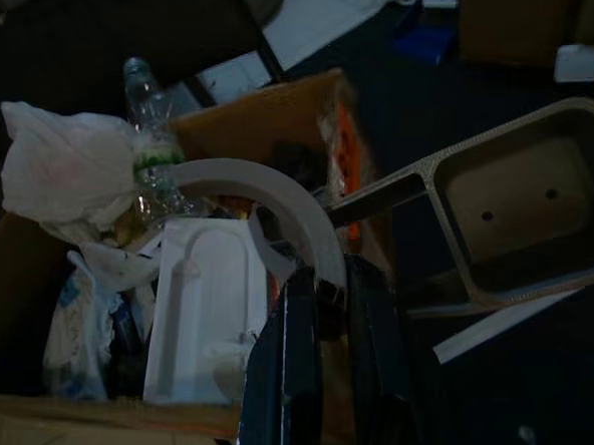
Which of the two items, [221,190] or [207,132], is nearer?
[221,190]

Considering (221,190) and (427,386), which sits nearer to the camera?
(427,386)

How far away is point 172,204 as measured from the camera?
17.38 inches

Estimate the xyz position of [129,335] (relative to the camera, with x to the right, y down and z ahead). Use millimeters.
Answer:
(-164, 111, 400)

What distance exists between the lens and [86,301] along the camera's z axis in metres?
0.45

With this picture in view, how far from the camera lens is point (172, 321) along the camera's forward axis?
36.4 centimetres

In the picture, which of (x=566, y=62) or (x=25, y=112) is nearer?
(x=25, y=112)

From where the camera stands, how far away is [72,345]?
17.38 inches

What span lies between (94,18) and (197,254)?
38.2 cm

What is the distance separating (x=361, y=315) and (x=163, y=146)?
0.41 meters

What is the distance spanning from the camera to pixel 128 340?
0.40 metres

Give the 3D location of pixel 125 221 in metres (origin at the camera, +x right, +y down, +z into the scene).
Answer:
(-0.202, -0.001, 0.478)

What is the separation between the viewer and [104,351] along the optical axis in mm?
397

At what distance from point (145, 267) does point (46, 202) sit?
0.503 feet

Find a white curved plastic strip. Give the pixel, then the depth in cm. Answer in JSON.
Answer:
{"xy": [276, 192], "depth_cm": 11.6}

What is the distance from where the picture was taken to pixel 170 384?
1.087 feet

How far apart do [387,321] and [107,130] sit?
0.46m

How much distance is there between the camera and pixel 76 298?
1.556ft
